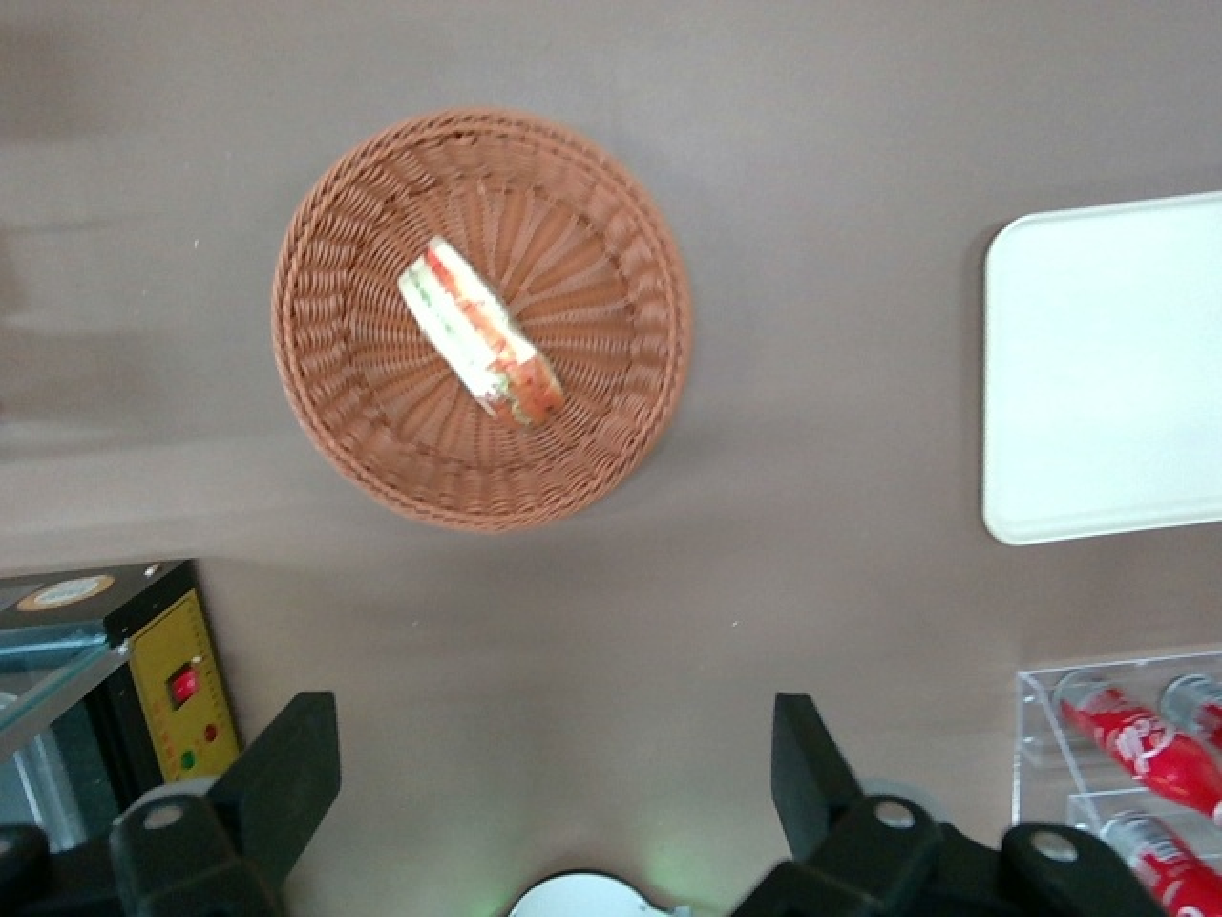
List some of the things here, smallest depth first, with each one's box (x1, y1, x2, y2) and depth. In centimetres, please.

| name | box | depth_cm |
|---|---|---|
| wrapped sandwich | [397, 237, 563, 426] | 50.8 |
| brown wicker basket | [273, 109, 691, 531] | 55.3 |
| red soda bottle | [1054, 671, 1222, 825] | 56.3 |
| red soda bottle | [1102, 812, 1222, 917] | 57.7 |
| white tray | [983, 193, 1222, 544] | 59.8 |
| clear plastic bin | [1012, 651, 1222, 867] | 69.2 |

